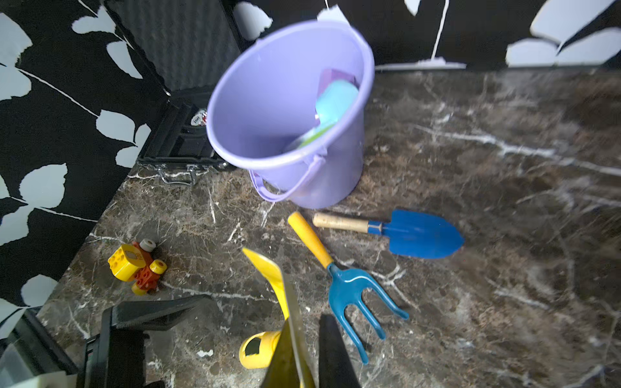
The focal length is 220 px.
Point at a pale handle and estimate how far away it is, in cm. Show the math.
Pixel: (322, 220)
Edge pixels: (312, 219), (368, 226)
Apparent size = √((368 − 312)² + (226 − 219)²) = 56 px
Actual size ≈ 8.7 cm
Distance = focal length × actual size / apparent size = 220 × 8.7 / 56 = 34.2 cm
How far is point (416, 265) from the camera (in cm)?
30.2
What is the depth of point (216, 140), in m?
0.256
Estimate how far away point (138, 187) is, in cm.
56.6
